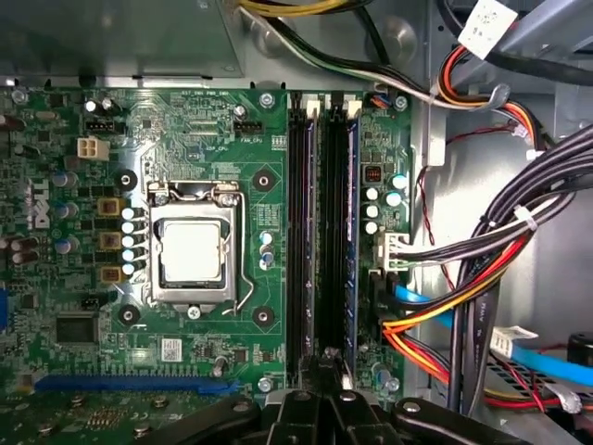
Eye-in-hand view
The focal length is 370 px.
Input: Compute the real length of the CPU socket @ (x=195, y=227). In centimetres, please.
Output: 6.6
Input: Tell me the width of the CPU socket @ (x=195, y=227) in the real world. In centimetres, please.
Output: 4.6
